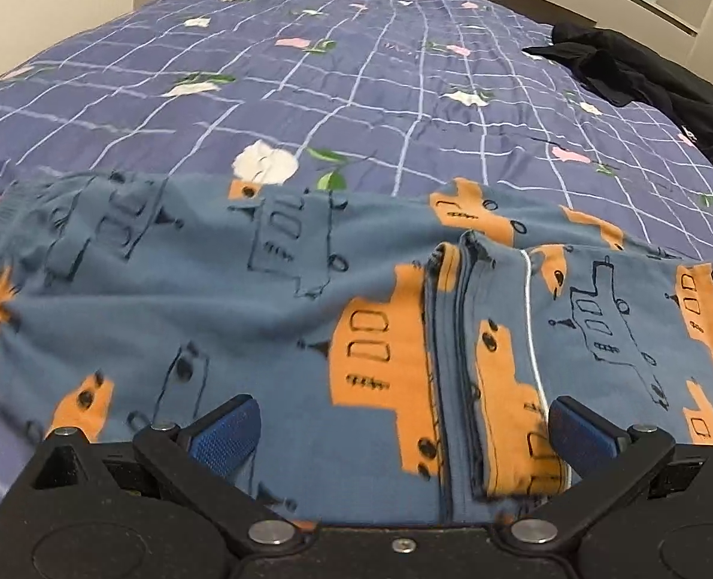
**Question:** Estimate the distance between the camera and the spot at pixel (180, 307). Tell me briefly.
**Answer:** Roughly 16.3 centimeters.

**Question:** Can you see whether the spot at pixel (430, 252) or the spot at pixel (239, 363) is farther from the camera? Tell me briefly.
**Answer:** The spot at pixel (430, 252) is further away.

**Question:** Work out how far the spot at pixel (98, 477) is from the camera's viewpoint. Tell me briefly.
**Answer:** I'd estimate 7.2 centimeters.

**Question:** which is deeper the spot at pixel (64, 201) or the spot at pixel (685, 203)
Tell me briefly.
**Answer:** The spot at pixel (685, 203) lies farther out.

**Question:** Can you tell how far the spot at pixel (121, 273) is from the camera? Tell me briefly.
**Answer:** Its depth is about 16.4 centimeters.

**Question:** I want to know how far the spot at pixel (64, 201) is from the spot at pixel (430, 252). Tell me briefly.
**Answer:** I'd say 17.9 centimeters.

**Question:** Give the 3D distance separating the spot at pixel (121, 273) and the spot at pixel (239, 363). Tell me briefly.
**Answer:** Close to 6.1 centimeters.

